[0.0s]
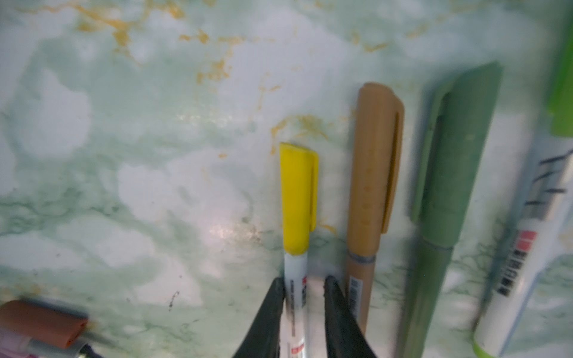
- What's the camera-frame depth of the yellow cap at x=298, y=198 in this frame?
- Approximately 3.0 inches.
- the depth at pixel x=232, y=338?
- Approximately 4.4 inches.
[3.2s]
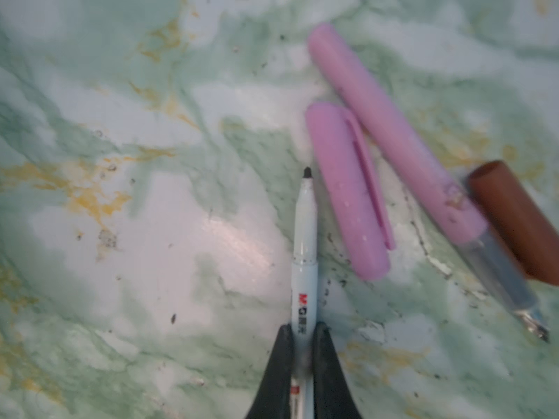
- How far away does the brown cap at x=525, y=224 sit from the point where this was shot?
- Approximately 2.6 inches.
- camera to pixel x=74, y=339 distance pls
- Approximately 5.0 inches.
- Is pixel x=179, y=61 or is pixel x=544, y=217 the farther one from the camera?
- Pixel x=179, y=61.
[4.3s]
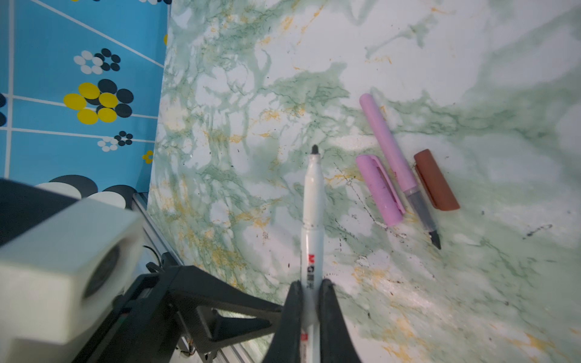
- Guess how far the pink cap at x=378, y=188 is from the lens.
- Approximately 6.3 inches.
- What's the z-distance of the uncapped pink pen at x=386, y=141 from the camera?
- Approximately 6.4 inches.
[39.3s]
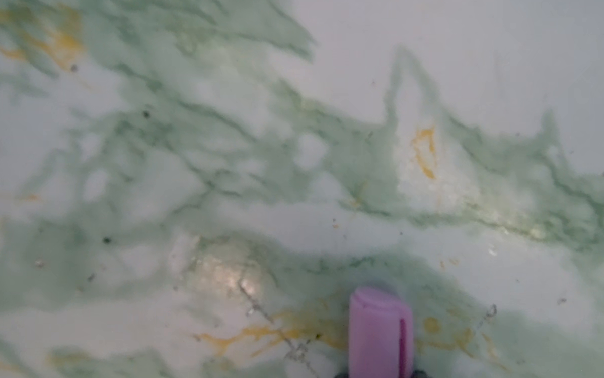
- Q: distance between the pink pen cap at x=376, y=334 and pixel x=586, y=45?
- Approximately 3.2 inches.
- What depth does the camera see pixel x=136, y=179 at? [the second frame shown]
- Approximately 4.1 inches.
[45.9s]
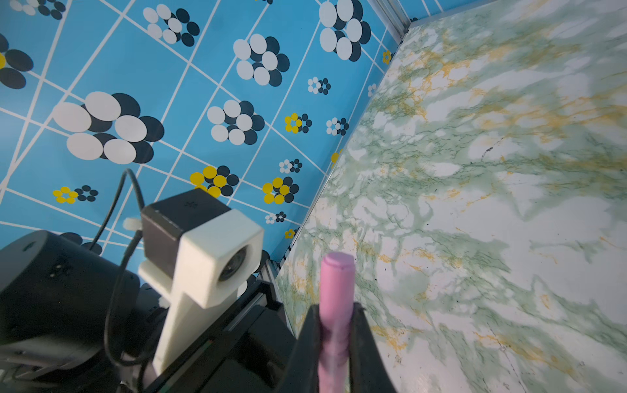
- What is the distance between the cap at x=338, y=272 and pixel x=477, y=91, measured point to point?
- Approximately 15.6 inches.
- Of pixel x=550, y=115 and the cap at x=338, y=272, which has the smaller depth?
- The cap at x=338, y=272.
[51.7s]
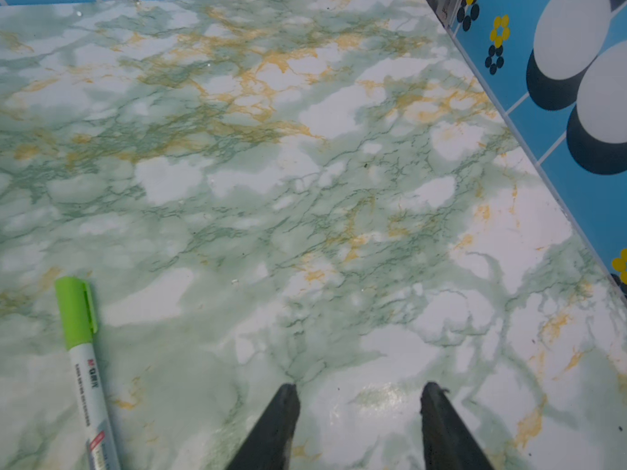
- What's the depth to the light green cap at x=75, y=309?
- Approximately 7.7 inches.
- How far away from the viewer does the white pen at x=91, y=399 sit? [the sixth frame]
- Approximately 7.0 inches.
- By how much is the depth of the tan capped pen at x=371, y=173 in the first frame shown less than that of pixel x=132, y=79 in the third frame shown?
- 14.2 inches.
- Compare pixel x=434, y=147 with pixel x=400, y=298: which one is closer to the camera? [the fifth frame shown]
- Pixel x=400, y=298.
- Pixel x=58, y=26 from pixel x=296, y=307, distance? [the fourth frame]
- Approximately 3.1 inches.
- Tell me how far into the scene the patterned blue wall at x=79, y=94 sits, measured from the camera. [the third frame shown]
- Approximately 15.0 inches.
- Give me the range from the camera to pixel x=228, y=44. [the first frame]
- Approximately 2.8 inches.
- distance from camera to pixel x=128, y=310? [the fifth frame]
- Approximately 5.7 inches.
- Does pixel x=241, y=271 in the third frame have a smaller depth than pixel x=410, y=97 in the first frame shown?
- No.
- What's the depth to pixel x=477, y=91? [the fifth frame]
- Approximately 13.7 inches.
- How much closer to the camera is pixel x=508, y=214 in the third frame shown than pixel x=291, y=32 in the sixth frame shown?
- 7.8 inches.
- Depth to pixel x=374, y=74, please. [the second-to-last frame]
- Approximately 24.7 inches.
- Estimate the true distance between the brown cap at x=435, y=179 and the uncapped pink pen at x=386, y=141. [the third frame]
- Approximately 1.7 inches.
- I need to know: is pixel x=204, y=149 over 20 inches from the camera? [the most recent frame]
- No.
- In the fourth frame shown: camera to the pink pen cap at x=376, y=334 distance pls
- Approximately 3.0 inches.
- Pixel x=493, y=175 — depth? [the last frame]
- Approximately 9.7 inches.
